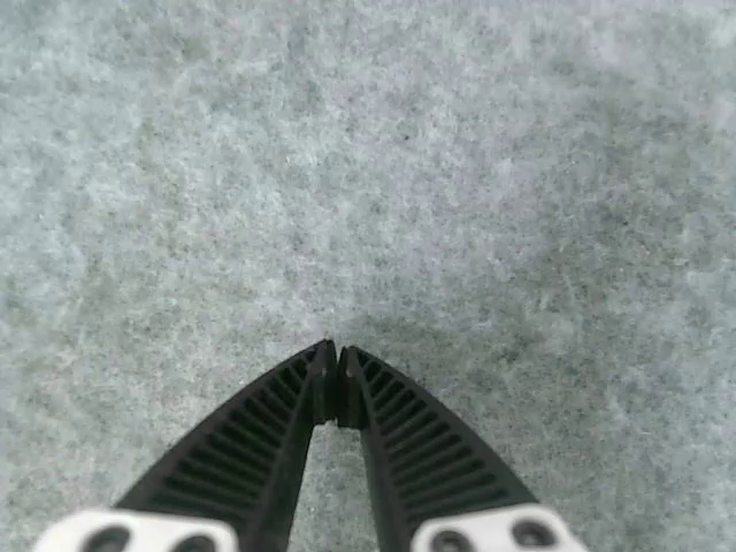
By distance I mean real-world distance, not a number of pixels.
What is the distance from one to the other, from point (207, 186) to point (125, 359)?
1.94 inches

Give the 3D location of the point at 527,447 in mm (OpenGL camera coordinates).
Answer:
(44, -47, -139)

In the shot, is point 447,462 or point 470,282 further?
point 470,282

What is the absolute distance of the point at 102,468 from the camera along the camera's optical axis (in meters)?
0.13

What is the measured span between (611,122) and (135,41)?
0.438ft

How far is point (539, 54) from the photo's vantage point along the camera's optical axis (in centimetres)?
15.0

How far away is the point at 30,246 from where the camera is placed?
13.5cm

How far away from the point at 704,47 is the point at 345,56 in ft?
0.35

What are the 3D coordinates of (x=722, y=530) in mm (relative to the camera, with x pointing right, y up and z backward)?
(99, -72, -142)

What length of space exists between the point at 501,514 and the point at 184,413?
87 millimetres

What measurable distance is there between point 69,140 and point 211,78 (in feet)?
0.13

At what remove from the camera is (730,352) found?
0.15 m

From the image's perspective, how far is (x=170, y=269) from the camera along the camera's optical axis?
137 mm

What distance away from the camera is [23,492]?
0.13 metres

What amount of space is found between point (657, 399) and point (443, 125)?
3.75 inches

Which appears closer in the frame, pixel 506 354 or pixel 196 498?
pixel 196 498

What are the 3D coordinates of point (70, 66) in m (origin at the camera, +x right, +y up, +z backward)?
(-0.078, 0.054, -0.140)

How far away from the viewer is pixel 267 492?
3.24 inches

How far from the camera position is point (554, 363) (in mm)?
142

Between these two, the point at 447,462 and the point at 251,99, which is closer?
the point at 447,462

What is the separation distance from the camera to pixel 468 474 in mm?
86
